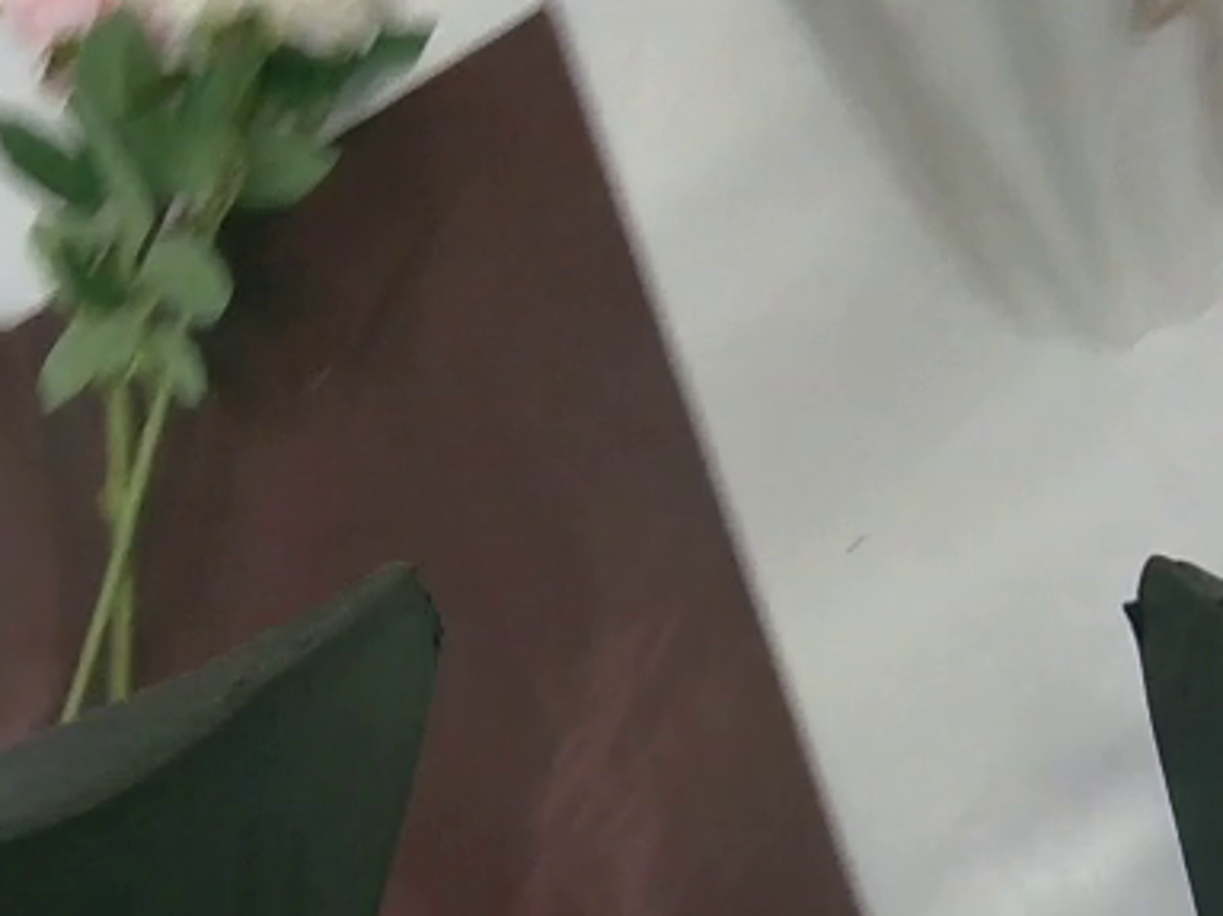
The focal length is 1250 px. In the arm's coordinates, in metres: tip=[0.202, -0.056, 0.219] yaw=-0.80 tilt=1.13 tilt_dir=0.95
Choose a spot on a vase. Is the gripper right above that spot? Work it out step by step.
Vase: pixel (1004, 71)
Spot straight below the gripper: (1083, 653)
Gap right in the image ≈ 0.018 m (as if seen from straight overhead; perspective puts the point's pixel left of the landing spot)
Gap up in the image ≈ 0.093 m
Image right, in the arm's axes = (cos(yaw), sin(yaw)) = (cos(-0.80), sin(-0.80)) = (0.697, -0.717)
Image up, in the arm's axes = (-sin(yaw), cos(yaw)) = (0.717, 0.697)
Move = gap right × image right + gap up × image up = 0.018 × (0.697, -0.717) + 0.093 × (0.717, 0.697) = (0.079, 0.052) m
Goal = tip + move = (0.202, -0.056) + (0.079, 0.052) = (0.281, -0.004) m
Length of the move = √(0.079² + 0.052²) = 0.095 m
Lined up (within 0.02 m)? 0.095 ≥ 0.02, so no
